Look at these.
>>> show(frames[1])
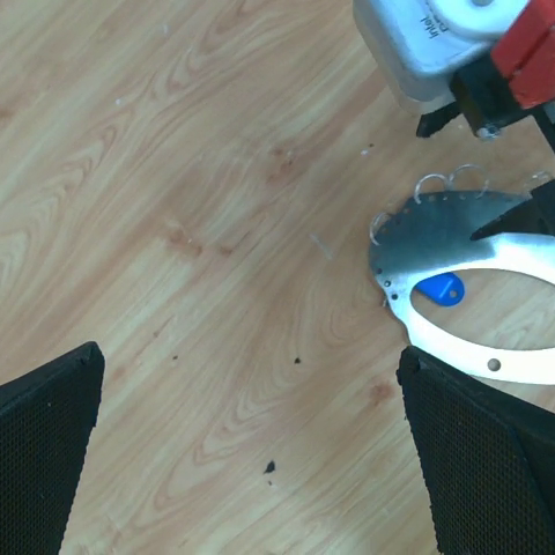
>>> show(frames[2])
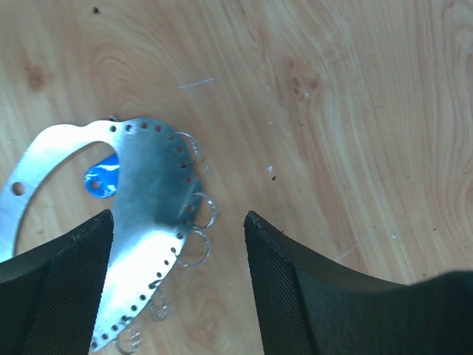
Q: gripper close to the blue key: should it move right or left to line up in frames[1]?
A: right
